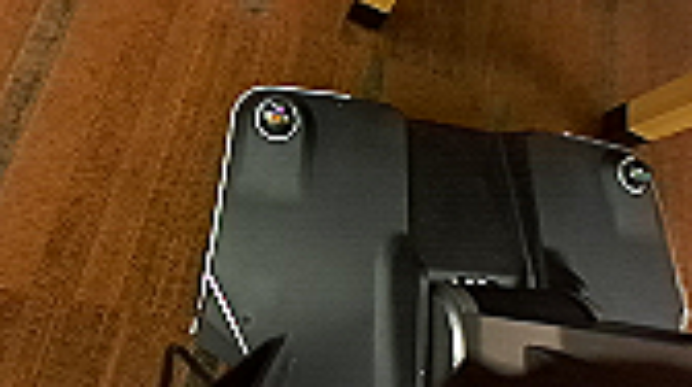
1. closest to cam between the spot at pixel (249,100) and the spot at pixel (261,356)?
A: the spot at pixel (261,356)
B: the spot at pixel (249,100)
A
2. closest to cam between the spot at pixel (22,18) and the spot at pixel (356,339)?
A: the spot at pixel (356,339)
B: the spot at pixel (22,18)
A
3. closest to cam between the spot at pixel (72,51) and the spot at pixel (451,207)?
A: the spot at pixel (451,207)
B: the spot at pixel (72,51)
A
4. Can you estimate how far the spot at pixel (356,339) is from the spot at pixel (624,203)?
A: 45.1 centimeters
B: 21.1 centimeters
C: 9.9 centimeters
A
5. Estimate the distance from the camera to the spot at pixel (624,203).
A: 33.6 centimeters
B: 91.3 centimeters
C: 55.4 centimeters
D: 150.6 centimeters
C
